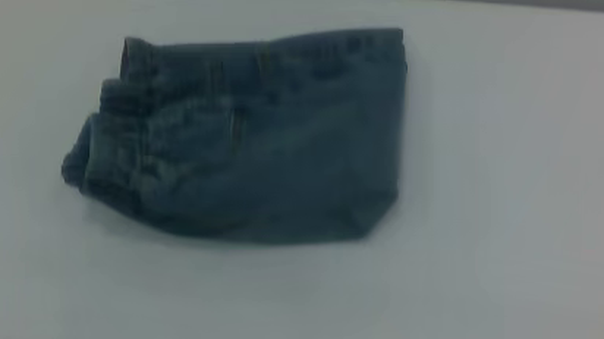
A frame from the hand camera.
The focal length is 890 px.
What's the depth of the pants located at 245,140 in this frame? 27.8 inches
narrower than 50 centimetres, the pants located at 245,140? yes
